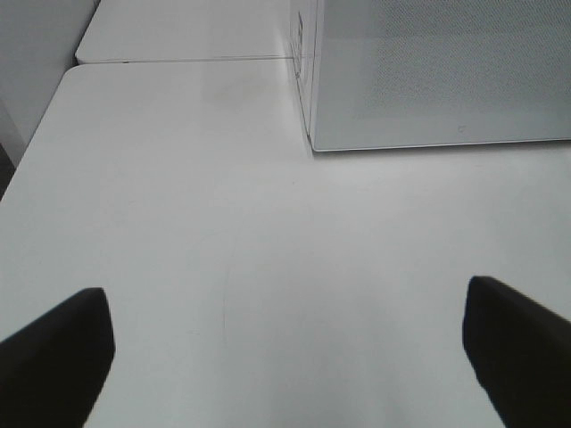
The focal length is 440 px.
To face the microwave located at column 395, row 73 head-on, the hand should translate 0.124 metres to the right and 0.026 metres up.
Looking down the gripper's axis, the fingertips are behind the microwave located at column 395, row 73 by 0.379 metres.
